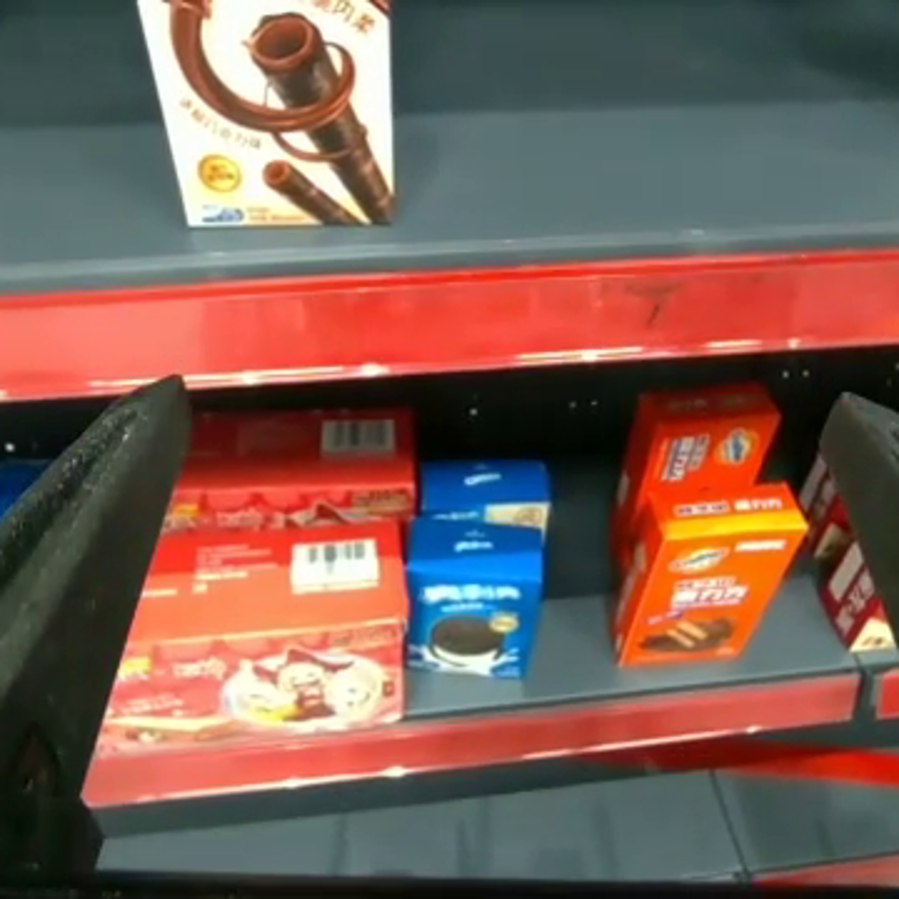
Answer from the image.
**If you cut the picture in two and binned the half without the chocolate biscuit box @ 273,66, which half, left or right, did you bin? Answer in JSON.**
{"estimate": "right"}

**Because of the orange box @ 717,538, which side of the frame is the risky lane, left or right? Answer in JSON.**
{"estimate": "right"}

